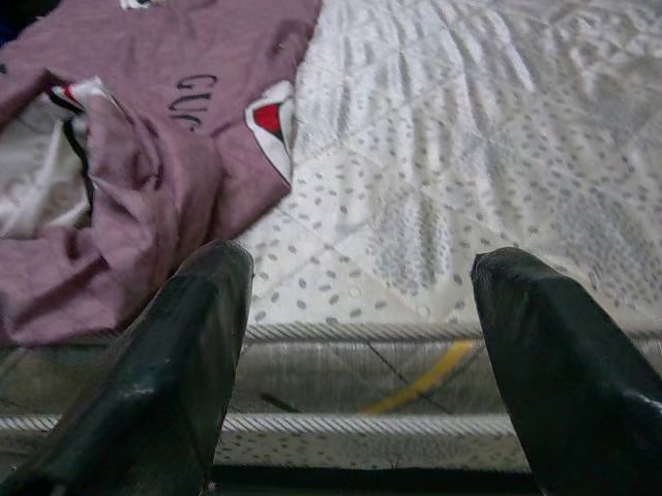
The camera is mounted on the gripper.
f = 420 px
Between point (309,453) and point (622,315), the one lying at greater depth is point (309,453).
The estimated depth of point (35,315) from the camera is 24.5 centimetres.
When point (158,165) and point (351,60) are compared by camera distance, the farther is point (351,60).
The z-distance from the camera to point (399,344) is 27.0 centimetres.
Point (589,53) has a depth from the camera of 52.0 centimetres.
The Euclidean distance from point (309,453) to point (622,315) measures 25.7 centimetres.
